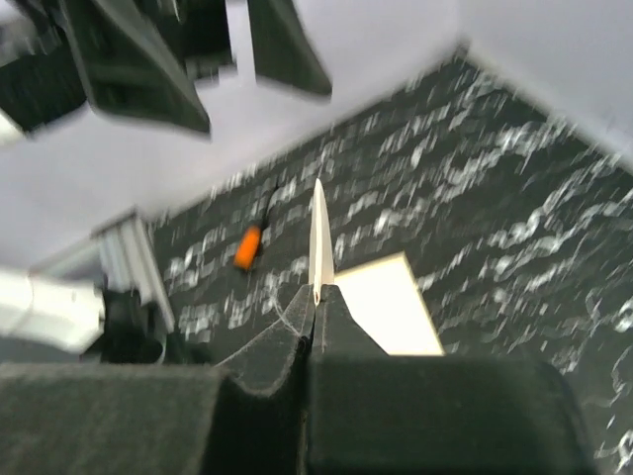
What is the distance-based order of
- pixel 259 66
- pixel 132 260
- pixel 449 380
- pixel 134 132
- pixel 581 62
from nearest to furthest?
pixel 449 380
pixel 259 66
pixel 581 62
pixel 134 132
pixel 132 260

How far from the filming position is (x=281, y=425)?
5.1 centimetres

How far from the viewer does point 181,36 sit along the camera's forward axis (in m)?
0.267

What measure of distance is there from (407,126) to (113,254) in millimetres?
587

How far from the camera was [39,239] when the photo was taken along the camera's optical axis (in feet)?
2.576

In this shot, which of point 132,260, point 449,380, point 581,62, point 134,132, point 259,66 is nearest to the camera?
point 449,380

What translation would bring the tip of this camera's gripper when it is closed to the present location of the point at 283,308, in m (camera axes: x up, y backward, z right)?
(-0.086, -0.492, -0.049)

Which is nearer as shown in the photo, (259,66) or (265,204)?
(259,66)

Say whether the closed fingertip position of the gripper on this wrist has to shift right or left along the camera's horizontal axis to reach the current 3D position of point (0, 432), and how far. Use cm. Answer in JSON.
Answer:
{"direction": "left", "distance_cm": 2.3}

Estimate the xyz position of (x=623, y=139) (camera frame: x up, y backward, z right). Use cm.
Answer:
(15.1, -62.5, 46.9)

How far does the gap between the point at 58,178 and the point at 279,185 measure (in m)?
0.360

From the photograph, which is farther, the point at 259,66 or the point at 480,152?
the point at 480,152

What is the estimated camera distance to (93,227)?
2.681 ft

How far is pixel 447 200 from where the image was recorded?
26.30 inches

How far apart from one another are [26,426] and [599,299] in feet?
2.052

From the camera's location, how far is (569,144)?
26.16 inches

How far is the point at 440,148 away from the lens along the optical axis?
731 mm

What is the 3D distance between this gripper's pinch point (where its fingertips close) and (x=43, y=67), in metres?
0.268

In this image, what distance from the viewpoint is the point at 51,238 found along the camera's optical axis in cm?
79.7

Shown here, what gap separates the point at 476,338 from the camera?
538 mm

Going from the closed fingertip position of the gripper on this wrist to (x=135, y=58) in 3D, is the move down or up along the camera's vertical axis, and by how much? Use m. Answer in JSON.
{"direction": "up", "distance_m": 0.110}

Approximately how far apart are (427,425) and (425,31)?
938mm

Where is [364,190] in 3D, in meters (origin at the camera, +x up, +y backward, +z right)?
(0.079, -0.723, 0.082)

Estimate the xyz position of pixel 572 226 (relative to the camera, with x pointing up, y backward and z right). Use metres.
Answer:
(0.016, -0.587, 0.364)

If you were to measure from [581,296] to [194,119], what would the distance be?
529 millimetres

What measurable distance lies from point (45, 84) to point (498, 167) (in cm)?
60.9

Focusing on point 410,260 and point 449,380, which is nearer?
point 449,380
